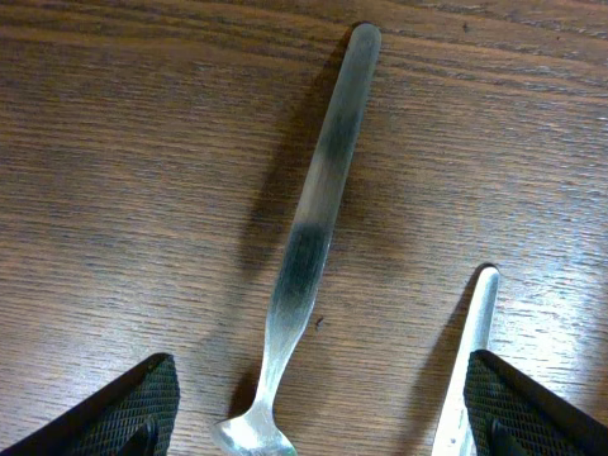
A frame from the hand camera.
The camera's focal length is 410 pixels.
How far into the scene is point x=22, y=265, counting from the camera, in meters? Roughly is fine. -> Roughly 0.12 m
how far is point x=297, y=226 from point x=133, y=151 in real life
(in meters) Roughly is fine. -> Roughly 0.04 m
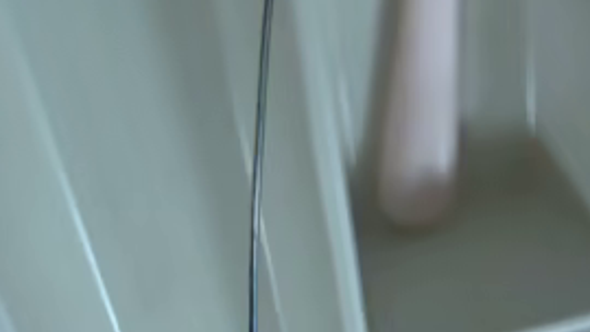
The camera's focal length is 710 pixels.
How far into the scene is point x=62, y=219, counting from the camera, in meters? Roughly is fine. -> Roughly 0.20 m
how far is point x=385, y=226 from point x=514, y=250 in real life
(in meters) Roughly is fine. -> Roughly 0.04 m
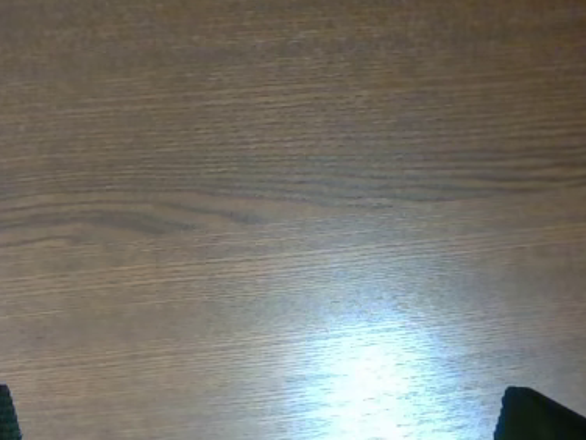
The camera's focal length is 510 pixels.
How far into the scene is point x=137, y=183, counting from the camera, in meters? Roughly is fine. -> Roughly 0.26 m
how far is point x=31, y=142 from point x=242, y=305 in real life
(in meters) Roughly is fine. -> Roughly 0.14 m
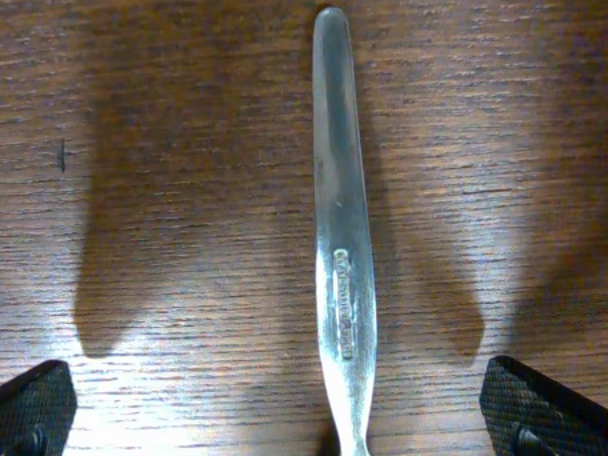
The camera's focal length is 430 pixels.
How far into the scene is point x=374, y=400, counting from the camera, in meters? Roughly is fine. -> Roughly 0.11 m
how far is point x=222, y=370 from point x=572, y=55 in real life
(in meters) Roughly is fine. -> Roughly 0.09 m
